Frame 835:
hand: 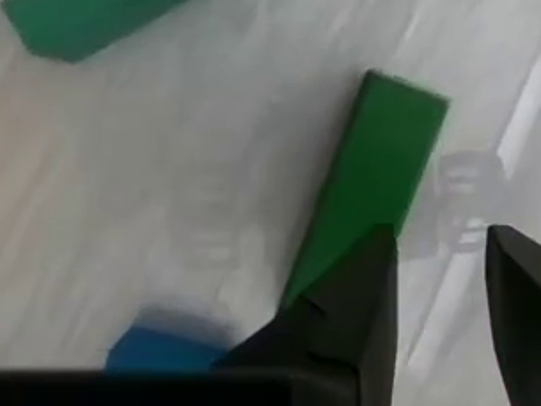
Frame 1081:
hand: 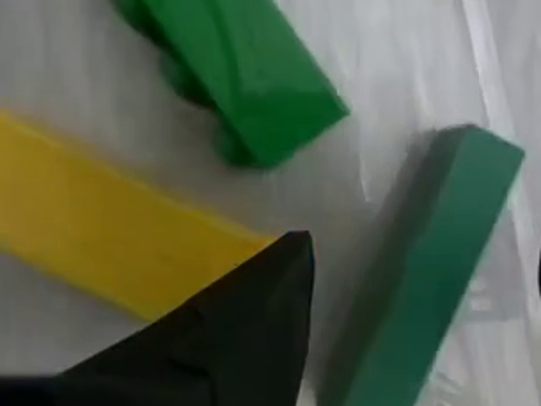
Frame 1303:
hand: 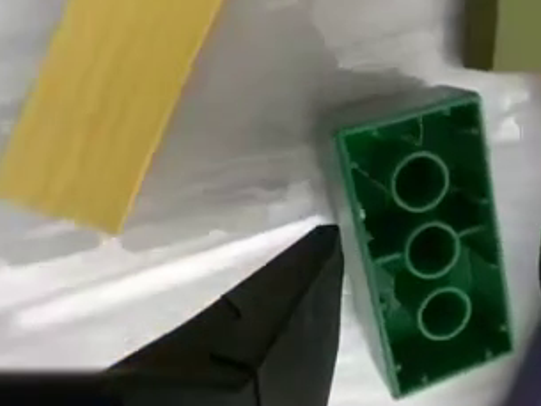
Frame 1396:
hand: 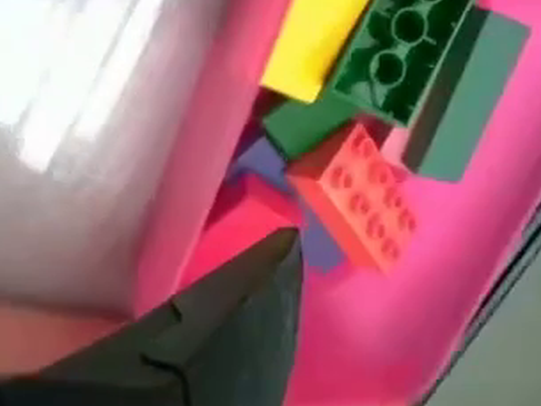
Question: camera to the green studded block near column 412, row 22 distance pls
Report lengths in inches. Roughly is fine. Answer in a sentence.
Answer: The camera is 7 in from the green studded block near column 412, row 22.

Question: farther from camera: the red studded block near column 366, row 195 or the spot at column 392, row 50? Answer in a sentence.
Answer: The red studded block near column 366, row 195 is the farther one.

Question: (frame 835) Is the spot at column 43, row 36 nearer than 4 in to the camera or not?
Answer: no

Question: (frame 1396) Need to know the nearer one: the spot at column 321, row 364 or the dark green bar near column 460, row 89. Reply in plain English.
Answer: The dark green bar near column 460, row 89, by the look of it.

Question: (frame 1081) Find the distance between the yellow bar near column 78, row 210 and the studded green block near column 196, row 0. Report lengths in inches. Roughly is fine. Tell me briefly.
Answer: Best guess: 2 in.

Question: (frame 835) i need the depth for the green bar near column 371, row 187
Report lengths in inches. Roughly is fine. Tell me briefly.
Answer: 6 in from the camera.

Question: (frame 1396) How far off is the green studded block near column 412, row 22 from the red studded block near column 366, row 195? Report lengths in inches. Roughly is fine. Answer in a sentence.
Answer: That's roughly 3 in.

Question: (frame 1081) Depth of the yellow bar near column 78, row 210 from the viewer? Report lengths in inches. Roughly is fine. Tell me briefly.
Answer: About 5 in from the camera.

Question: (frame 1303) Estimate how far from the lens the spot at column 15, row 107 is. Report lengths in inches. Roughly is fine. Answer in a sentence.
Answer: It's about 5 in away.

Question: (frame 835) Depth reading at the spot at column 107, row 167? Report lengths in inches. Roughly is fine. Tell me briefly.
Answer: 7 in from the camera.

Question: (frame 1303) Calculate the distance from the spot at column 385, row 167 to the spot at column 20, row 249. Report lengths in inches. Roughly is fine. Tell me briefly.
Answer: About 3 in, straight-line.

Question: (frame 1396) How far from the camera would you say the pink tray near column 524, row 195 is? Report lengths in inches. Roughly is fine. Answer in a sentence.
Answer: That's 8 in.

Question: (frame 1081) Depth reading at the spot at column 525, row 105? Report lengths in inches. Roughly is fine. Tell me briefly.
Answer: Estimated at 5 in.

